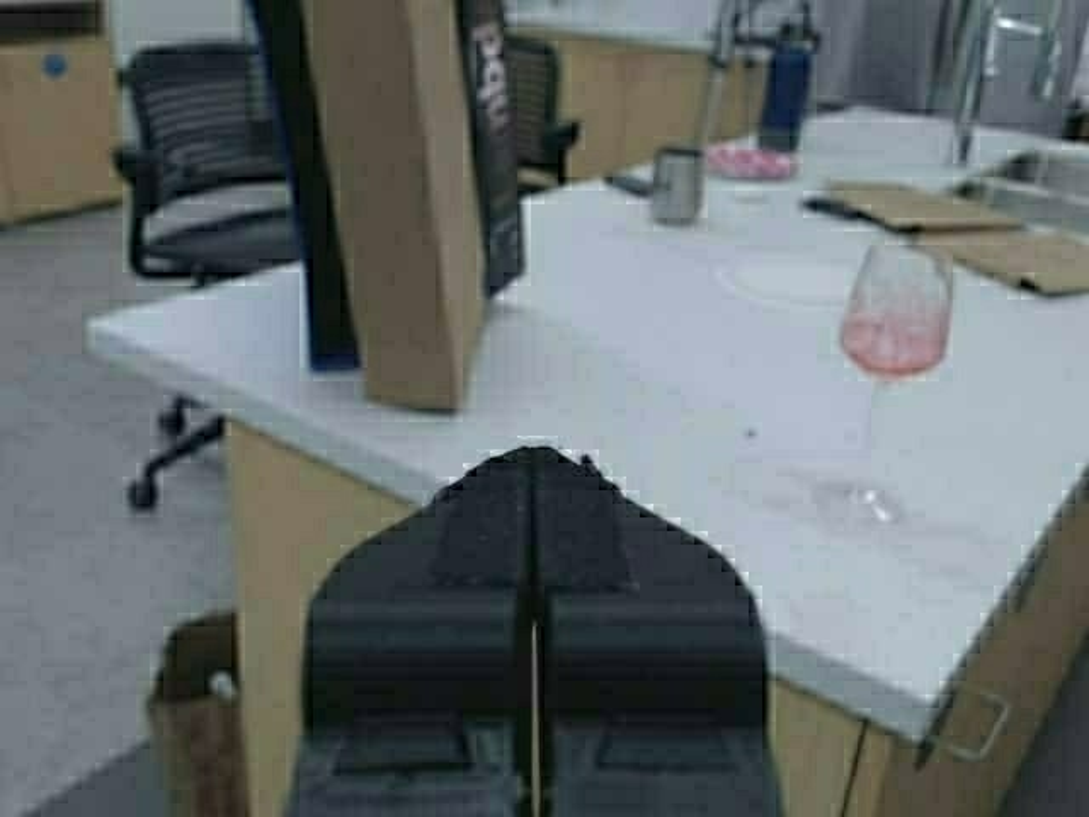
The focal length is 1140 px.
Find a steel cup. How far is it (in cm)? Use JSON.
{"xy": [676, 184], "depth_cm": 163.8}
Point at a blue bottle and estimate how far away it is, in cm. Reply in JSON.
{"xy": [785, 94], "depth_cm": 216.9}
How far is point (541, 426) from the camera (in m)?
1.048
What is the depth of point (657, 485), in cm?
95.9
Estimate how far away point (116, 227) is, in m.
4.489
